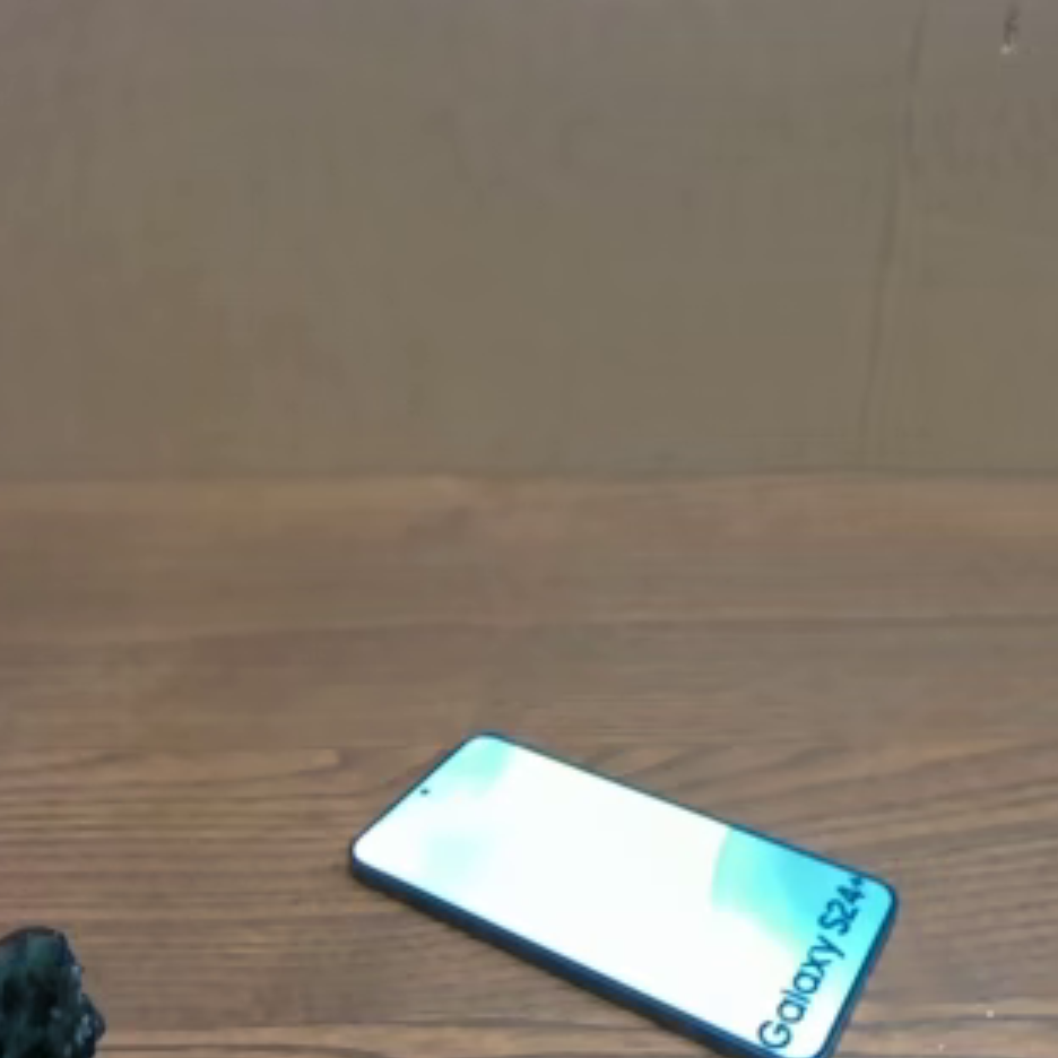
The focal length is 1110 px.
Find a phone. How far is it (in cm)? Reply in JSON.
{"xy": [686, 917], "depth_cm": 32.0}
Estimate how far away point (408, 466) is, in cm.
62.3
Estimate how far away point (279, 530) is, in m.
0.558
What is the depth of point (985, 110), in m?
0.547
